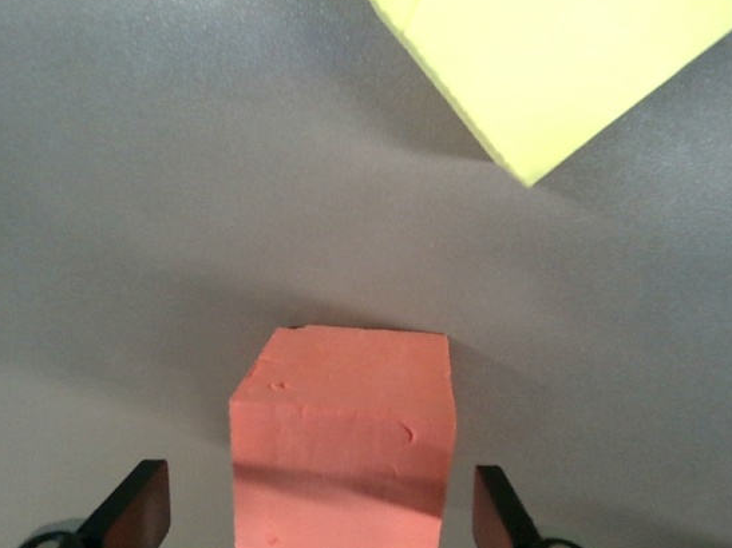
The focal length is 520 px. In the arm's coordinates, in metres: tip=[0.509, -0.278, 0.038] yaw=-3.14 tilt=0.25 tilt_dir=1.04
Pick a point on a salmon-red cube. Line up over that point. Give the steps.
Salmon-red cube: at (344, 459)
Spot straight below the gripper: (322, 491)
Error right in the picture ≈ 0.010 m
Error up in the picture ≈ 0.023 m
Picture right, in the arm's axes = (cos(yaw), sin(yaw)) = (cos(-3.14), sin(-3.14)) = (-1.000, -0.002)
Picture up, in the arm's axes = (-sin(yaw), cos(yaw)) = (0.002, -1.000)
Move = error right · picture right + error up · picture up = 0.010 · (-1.000, -0.002) + 0.023 · (0.002, -1.000) = (-0.010, -0.023) m
Target = tip + move = (0.509, -0.278) + (-0.010, -0.023) = (0.499, -0.301) m
Distance to move = √((-0.010)² + (-0.023)²) = 0.025 m
Lined up to begin with (within 0.02 m)? 0.025 ≥ 0.02, so no
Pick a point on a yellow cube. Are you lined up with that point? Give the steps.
Yellow cube: at (564, 48)
Spot straight below the gripper: (322, 491)
Error right in the picture ≈ 0.056 m
Error up in the picture ≈ 0.124 m
Picture right, in the arm's axes = (cos(yaw), sin(yaw)) = (cos(-3.14), sin(-3.14)) = (-1.000, -0.002)
Picture up, in the arm's axes = (-sin(yaw), cos(yaw)) = (0.002, -1.000)
Move = error right · picture right + error up · picture up = 0.056 · (-1.000, -0.002) + 0.124 · (0.002, -1.000) = (-0.056, -0.124) m
Target = tip + move = (0.509, -0.278) + (-0.056, -0.124) = (0.453, -0.402) m
Distance to move = √((-0.056)² + (-0.124)²) = 0.136 m
Lined up (within 0.02 m)? 0.136 ≥ 0.02, so no
